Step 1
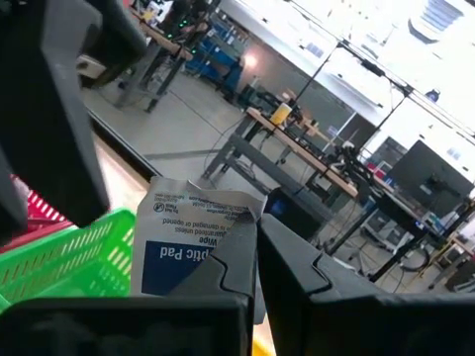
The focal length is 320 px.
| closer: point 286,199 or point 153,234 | point 153,234 |
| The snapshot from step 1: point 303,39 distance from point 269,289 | 4.6 meters |
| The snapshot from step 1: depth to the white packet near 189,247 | 0.1 meters |
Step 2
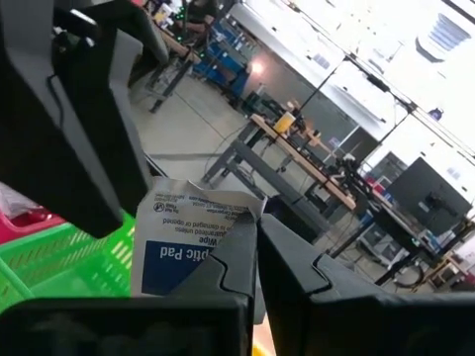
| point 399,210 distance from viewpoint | 2.9 meters |
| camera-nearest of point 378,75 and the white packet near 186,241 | the white packet near 186,241 |
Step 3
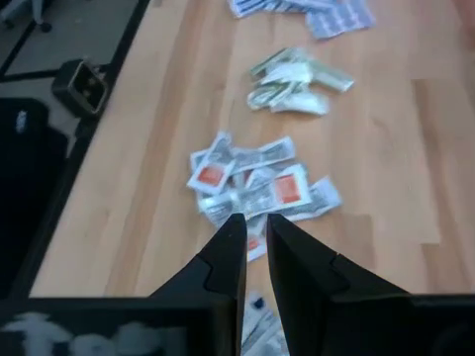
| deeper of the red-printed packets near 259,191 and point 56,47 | point 56,47 |
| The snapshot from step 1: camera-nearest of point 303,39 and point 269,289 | point 269,289 |
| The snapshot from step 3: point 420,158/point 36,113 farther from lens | point 36,113 |
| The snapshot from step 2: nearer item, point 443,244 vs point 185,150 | point 443,244 |
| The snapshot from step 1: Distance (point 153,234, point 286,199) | 2.6 meters |
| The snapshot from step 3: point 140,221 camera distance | 0.3 meters |
